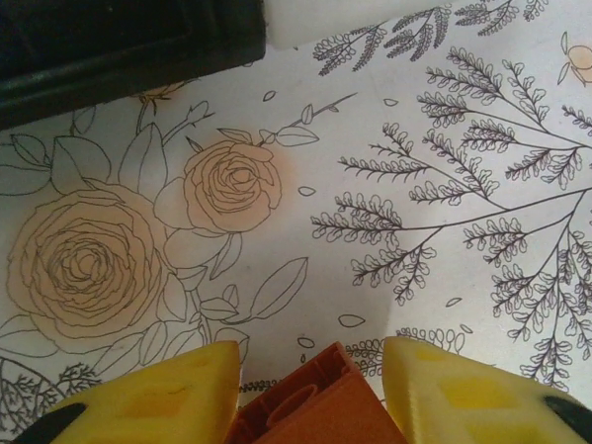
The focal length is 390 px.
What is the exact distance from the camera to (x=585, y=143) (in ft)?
0.385

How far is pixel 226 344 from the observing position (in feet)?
0.289

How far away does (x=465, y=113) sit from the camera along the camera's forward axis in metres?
0.115

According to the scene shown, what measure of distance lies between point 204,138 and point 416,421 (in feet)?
0.278

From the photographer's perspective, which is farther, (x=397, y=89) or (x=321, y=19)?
(x=397, y=89)

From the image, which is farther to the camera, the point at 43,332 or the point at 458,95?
the point at 458,95

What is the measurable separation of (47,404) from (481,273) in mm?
117

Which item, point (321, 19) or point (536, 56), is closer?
point (321, 19)

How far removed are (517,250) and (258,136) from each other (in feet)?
0.267

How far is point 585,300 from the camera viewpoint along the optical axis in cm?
10.9

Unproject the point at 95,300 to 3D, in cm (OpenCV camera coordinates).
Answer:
(-5.1, 2.0, 9.8)

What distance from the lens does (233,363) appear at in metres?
0.086

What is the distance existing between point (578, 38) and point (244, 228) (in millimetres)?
126

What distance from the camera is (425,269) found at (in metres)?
0.106

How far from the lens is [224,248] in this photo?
0.337 ft

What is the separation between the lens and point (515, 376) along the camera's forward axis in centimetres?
7.0

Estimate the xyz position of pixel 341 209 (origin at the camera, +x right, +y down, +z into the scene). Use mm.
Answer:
(13, -4, 107)

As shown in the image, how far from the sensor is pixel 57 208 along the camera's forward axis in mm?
101

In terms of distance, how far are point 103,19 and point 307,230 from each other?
0.215 ft

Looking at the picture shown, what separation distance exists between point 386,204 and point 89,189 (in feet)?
0.265

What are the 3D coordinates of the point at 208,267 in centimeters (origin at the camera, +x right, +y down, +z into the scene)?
(-2.3, 1.2, 10.2)
